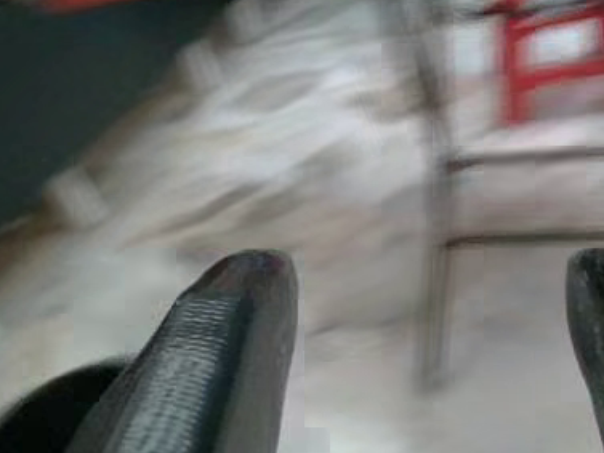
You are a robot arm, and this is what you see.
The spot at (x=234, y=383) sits 65 millimetres from the camera.
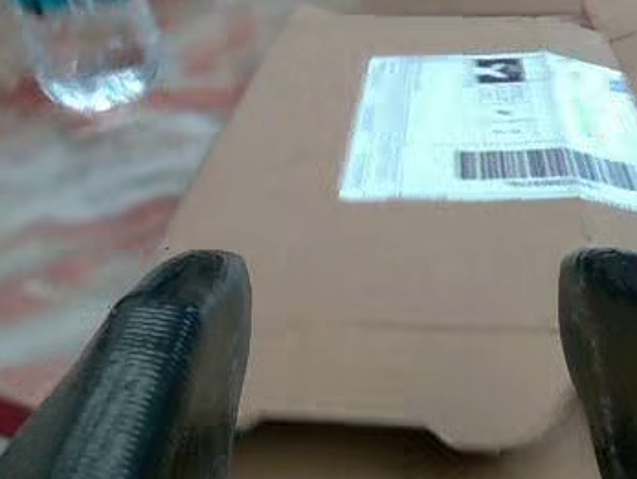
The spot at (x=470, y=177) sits 195 millimetres from the camera.
